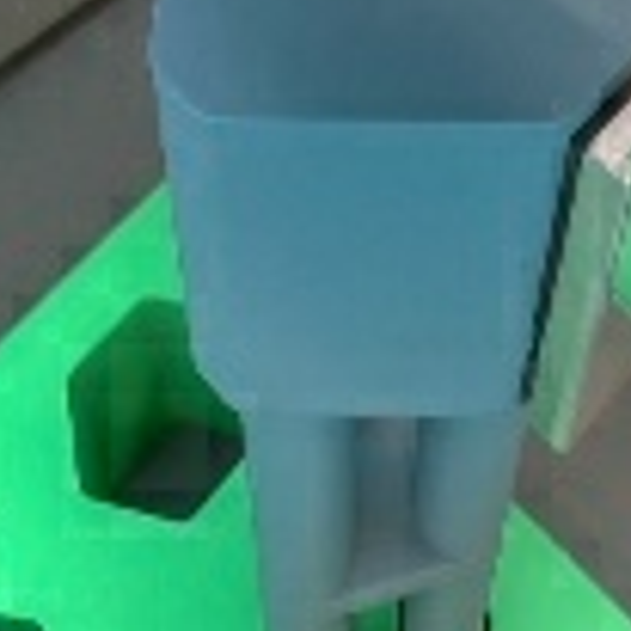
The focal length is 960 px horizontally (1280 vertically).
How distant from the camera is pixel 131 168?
0.35m

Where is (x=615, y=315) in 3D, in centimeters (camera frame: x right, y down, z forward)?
(4.1, 0.0, 13.0)

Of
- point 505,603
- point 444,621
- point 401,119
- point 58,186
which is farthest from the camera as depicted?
point 58,186

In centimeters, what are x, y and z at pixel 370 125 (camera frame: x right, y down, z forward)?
(0.7, -1.7, 11.8)

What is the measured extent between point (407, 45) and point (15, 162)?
0.26m

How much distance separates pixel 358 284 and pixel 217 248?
0.02 meters

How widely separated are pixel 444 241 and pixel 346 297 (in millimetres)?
15

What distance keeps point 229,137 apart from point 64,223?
235 millimetres

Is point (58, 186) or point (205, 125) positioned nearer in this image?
point (205, 125)

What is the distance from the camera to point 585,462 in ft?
0.96

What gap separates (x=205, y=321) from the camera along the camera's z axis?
0.14 metres

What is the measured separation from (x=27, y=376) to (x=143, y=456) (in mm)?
50

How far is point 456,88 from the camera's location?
0.393ft

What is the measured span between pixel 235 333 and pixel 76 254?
208 millimetres

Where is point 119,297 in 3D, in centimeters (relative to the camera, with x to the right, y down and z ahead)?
(-5.3, -0.4, 26.3)

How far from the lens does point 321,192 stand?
124 millimetres

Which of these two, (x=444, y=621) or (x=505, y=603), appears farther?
(x=505, y=603)

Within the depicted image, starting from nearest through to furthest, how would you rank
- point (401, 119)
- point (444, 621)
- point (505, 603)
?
point (401, 119) < point (444, 621) < point (505, 603)

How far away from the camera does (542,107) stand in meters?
0.12

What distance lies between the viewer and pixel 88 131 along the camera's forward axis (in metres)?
0.36

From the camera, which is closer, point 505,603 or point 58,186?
point 505,603

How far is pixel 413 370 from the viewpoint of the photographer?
0.14 metres

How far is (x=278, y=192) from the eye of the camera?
0.12 m
